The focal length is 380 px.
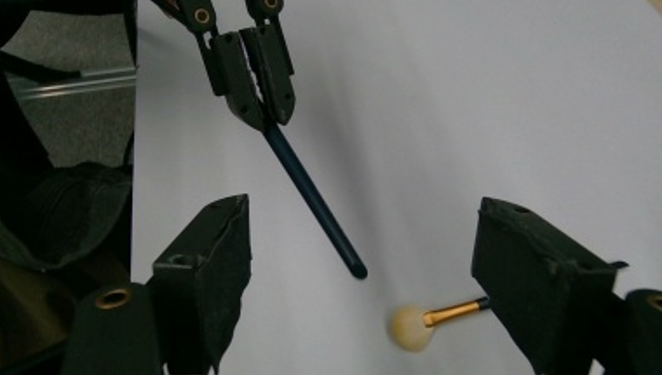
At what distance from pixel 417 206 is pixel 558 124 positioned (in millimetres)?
145

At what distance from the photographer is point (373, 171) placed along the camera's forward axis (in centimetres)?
28.5

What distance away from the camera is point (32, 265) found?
28.7 centimetres

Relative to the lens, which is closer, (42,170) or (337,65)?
(337,65)

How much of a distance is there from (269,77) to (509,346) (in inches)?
8.07

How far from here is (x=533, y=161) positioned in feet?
0.96

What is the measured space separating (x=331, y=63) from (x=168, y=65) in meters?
0.15

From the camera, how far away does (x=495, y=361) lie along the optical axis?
222 mm

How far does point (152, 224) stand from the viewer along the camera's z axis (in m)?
0.26

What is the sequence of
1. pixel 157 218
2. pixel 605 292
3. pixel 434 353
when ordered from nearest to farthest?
1. pixel 605 292
2. pixel 434 353
3. pixel 157 218

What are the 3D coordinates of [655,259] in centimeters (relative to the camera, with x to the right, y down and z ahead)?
(21.8, 4.8, 25.5)

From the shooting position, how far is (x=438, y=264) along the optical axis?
25.1 cm

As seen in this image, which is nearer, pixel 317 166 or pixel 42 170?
pixel 317 166

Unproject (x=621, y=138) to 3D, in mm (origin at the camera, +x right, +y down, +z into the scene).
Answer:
(232, -39, 304)

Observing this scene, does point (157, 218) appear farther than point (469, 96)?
No

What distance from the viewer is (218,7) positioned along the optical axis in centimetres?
37.3

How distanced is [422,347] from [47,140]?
117.0cm

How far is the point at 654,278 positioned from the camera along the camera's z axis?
0.815 feet

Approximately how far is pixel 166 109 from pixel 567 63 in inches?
14.00

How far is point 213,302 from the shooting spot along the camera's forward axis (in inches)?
2.93

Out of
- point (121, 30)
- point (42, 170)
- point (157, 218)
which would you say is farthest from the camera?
point (121, 30)

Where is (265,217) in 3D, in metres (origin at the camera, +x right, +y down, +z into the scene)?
(-0.046, 0.021, 0.265)

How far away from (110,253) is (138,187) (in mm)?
104
